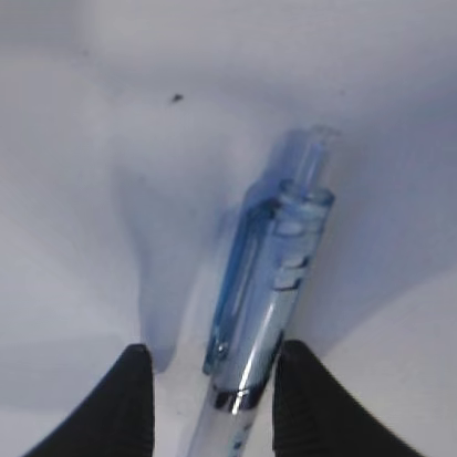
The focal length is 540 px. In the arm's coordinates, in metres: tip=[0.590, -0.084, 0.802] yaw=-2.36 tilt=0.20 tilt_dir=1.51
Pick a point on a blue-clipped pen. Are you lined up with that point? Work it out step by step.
Blue-clipped pen: pixel (259, 320)
Spot straight below the gripper: (209, 358)
Error right in the image ≈ 0.011 m
Error up in the image ≈ 0.015 m
Image right, in the arm's axes = (cos(yaw), sin(yaw)) = (cos(-2.36), sin(-2.36)) = (-0.710, -0.704)
Image up, in the arm's axes = (-sin(yaw), cos(yaw)) = (0.704, -0.710)
Move = error right × image right + error up × image up = 0.011 × (-0.710, -0.704) + 0.015 × (0.704, -0.710) = (0.003, -0.018) m
Target = tip + move = (0.590, -0.084) + (0.003, -0.018) = (0.593, -0.102) m
Length of the move = √(0.003² + (-0.018)²) = 0.018 m
Lined up (within 0.02 m)? 0.018 < 0.02, so yes
